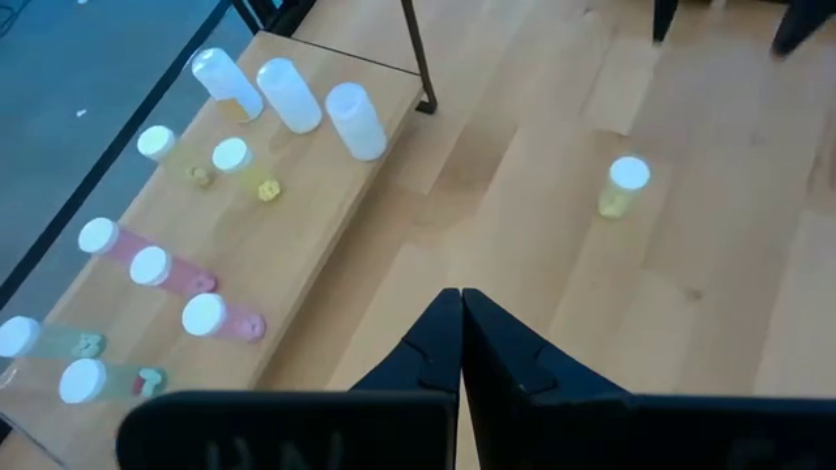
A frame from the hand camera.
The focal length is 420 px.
**Reading across the image the way English is read, which one comes earlier, the medicine bottles at x=294, y=97 or the lone yellowish bottle at x=625, y=186?**
the medicine bottles

**If this image were mirrored top-to-bottom, would the medicine bottles at x=294, y=97 then be to the right or left of the lone yellowish bottle at x=625, y=186?**
left

